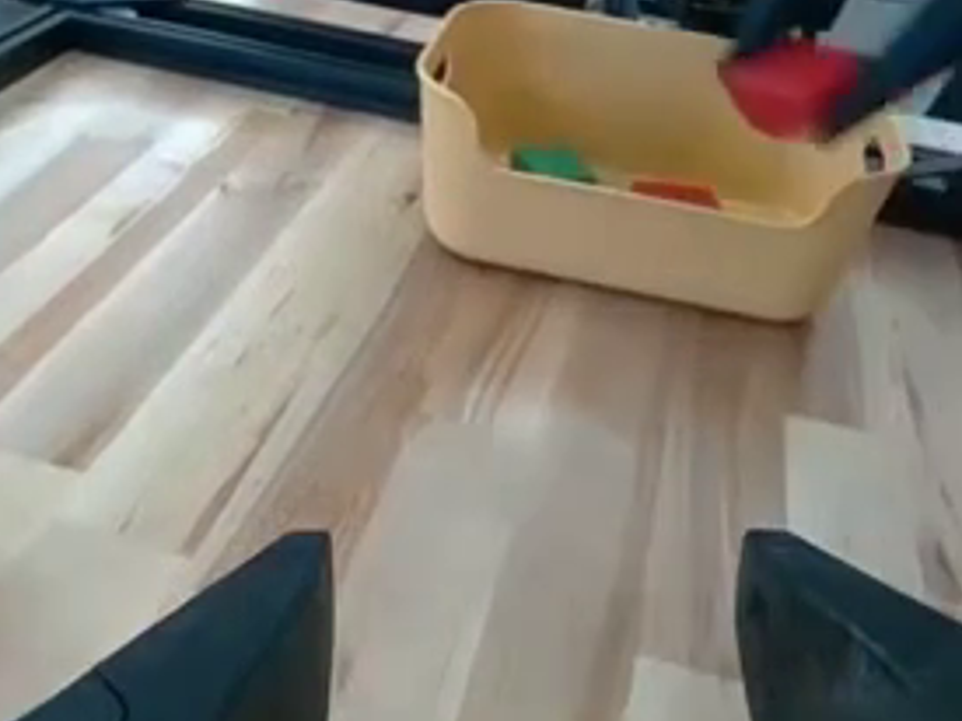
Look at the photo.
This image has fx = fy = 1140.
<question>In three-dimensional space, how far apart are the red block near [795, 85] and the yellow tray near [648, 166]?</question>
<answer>21.9 centimetres</answer>
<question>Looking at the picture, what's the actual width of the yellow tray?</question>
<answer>18.9 centimetres</answer>
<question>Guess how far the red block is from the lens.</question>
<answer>35.5 centimetres</answer>
